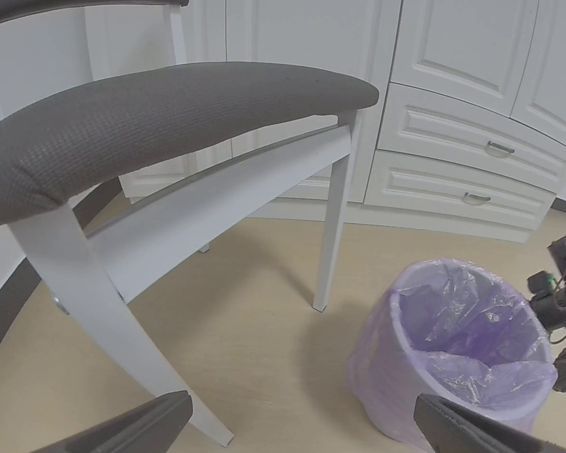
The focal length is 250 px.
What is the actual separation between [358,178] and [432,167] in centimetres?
23.4

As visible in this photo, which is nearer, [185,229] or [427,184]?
[185,229]

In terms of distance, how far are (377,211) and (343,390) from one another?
58.4cm

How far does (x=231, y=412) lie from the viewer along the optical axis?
0.338m

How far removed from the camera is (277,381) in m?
0.387

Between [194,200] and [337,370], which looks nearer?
[194,200]

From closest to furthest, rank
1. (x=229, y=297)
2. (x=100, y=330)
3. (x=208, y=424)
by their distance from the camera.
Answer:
(x=100, y=330) → (x=208, y=424) → (x=229, y=297)

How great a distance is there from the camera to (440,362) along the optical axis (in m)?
0.183

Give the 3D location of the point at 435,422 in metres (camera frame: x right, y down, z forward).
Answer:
(0.052, 0.065, 0.058)

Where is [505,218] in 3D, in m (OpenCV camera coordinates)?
(0.831, -0.070, 0.735)

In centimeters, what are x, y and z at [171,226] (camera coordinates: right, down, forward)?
(-6.0, -0.1, 12.9)

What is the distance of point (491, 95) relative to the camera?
0.531 m

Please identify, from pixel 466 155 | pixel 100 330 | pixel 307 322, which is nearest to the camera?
pixel 100 330

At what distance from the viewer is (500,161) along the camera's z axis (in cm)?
62.2

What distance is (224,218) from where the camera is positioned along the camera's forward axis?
16.4cm

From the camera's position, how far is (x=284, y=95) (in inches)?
5.42

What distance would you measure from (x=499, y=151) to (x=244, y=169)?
0.844m

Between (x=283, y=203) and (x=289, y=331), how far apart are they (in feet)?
1.443

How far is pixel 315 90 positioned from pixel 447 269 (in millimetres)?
292

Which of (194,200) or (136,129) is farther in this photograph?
(194,200)

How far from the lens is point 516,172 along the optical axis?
63.0 centimetres

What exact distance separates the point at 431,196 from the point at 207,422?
836 mm

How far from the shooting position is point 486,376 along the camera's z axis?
6.30 inches
